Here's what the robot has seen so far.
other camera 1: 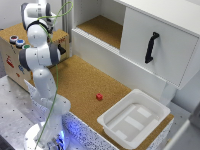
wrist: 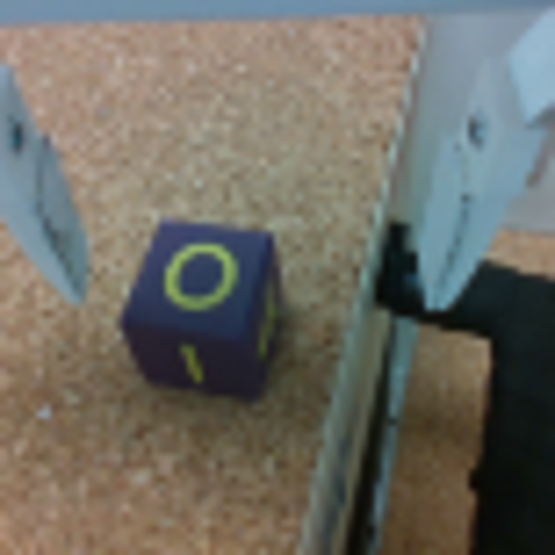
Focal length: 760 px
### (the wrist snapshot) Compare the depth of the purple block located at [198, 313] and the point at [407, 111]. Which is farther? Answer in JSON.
{"answer": "point at [407, 111]"}

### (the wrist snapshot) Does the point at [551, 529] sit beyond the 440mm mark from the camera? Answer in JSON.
{"answer": false}

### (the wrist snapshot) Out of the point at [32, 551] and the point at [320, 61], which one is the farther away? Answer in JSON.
{"answer": "point at [320, 61]"}

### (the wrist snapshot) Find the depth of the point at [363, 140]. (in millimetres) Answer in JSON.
{"answer_mm": 274}

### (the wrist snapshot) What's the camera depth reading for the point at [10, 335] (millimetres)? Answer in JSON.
{"answer_mm": 237}

